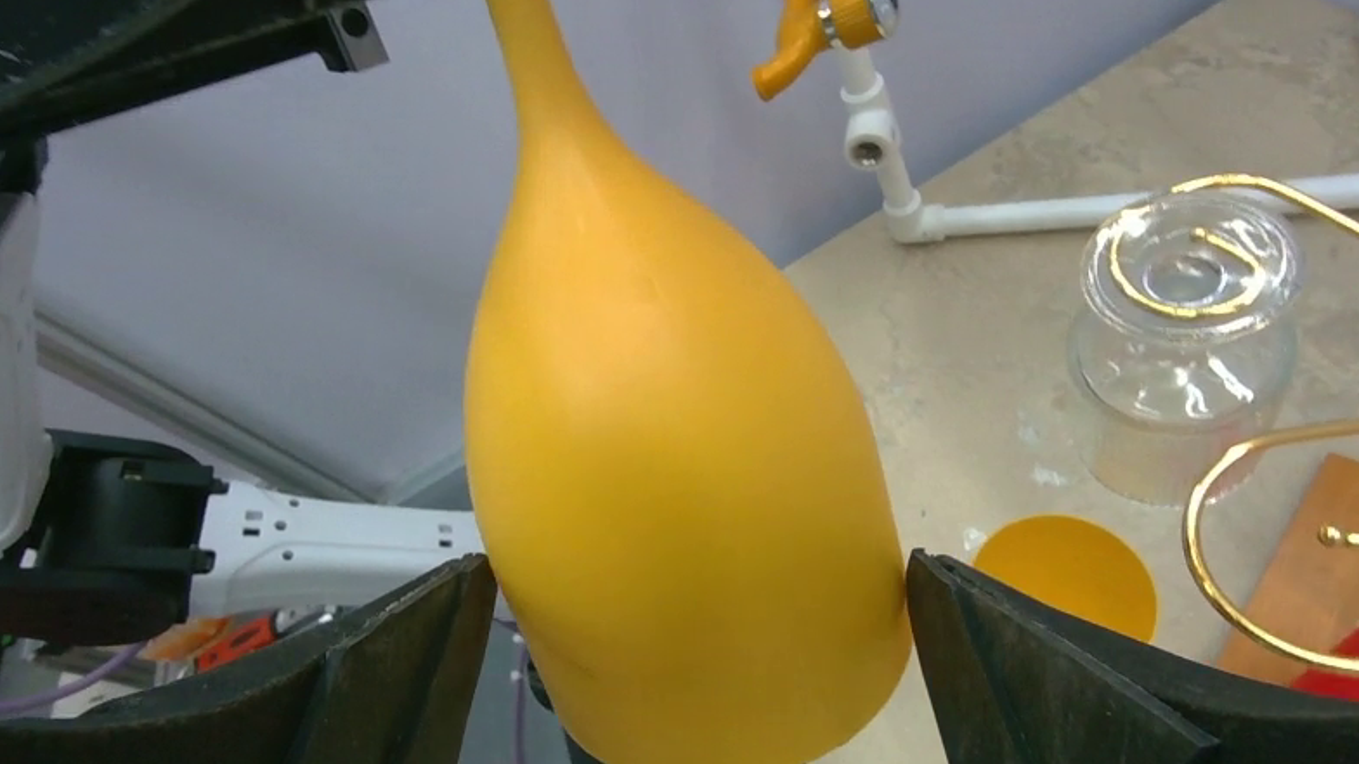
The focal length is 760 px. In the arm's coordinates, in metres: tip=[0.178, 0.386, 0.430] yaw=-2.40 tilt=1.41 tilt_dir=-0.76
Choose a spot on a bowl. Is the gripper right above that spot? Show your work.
Bowl: at (680, 484)
Spot straight below the gripper: (701, 539)
Error right in the picture: about 0.013 m, ignoring height (the point only appears left of the landing spot because of the viewpoint)
Error up in the picture: about -0.008 m, ignoring height (the point only appears above the landing spot because of the viewpoint)
Picture right, in the arm's axes = (cos(yaw), sin(yaw)) = (cos(-2.40), sin(-2.40)) = (-0.737, -0.675)
Picture up, in the arm's axes = (-sin(yaw), cos(yaw)) = (0.675, -0.737)
Move = error right * picture right + error up * picture up = 0.013 * (-0.737, -0.675) + (-0.008) * (0.675, -0.737) = (-0.015, -0.003) m
Target = tip + move = (0.178, 0.386) + (-0.015, -0.003) = (0.163, 0.383) m
Length of the move = sqrt((-0.015)^2 + (-0.003)^2) = 0.015 m
Lined up (within 0.02 m)? 0.015 < 0.02, so yes
